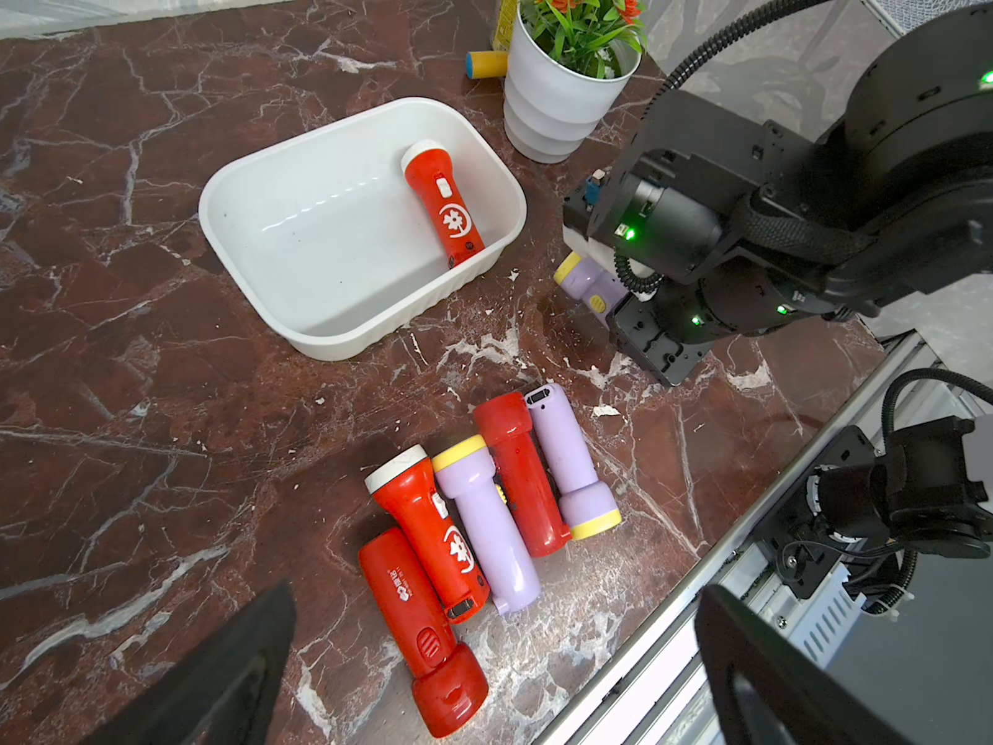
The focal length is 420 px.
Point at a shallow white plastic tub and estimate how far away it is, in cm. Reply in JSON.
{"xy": [311, 213], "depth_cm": 38.9}
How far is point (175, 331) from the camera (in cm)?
33.1
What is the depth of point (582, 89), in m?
0.394
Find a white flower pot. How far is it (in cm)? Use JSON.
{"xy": [555, 102], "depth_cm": 41.0}
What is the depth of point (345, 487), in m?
0.326
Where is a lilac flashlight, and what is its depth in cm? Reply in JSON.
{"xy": [589, 508], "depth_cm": 32.7}
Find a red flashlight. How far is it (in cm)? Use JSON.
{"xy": [502, 417], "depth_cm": 33.5}
